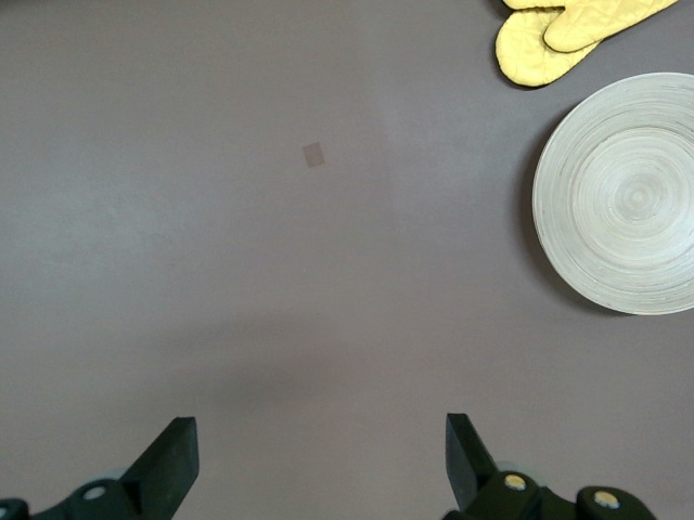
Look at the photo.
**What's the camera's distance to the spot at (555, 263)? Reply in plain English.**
Seen from the camera, the spot at (555, 263) lies at a depth of 533 mm.

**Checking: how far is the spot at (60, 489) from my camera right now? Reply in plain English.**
The distance between the camera and the spot at (60, 489) comes out to 629 mm.

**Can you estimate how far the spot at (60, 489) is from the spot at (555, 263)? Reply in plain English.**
Measured point to point, the spot at (555, 263) and the spot at (60, 489) are 783 mm apart.

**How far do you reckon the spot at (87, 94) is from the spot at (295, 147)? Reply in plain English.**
From the spot at (87, 94) to the spot at (295, 147) it is 298 mm.

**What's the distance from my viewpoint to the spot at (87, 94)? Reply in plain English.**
The camera sees the spot at (87, 94) at a depth of 573 mm.

